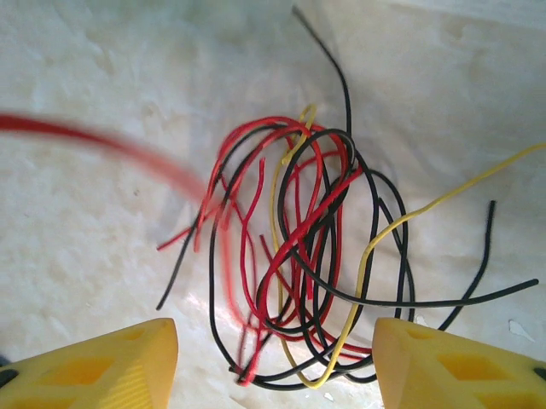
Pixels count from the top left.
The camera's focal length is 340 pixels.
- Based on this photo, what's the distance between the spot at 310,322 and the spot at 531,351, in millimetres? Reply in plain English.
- A string stretched from the spot at 310,322 to the spot at 531,351 would measure 129 millimetres.
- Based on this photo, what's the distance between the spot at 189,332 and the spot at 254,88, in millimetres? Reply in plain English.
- A string stretched from the spot at 189,332 to the spot at 254,88 would measure 192 millimetres.
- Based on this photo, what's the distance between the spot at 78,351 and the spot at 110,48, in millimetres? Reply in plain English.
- A string stretched from the spot at 78,351 to the spot at 110,48 would measure 290 millimetres.
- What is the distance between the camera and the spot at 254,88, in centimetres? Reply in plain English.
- The distance between the lens and the spot at 254,88 is 24.7 centimetres.
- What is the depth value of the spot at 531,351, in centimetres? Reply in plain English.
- The spot at 531,351 has a depth from the camera of 19.4 centimetres.
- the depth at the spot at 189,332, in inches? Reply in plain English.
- Looking through the camera, the spot at 189,332 is about 10.1 inches away.
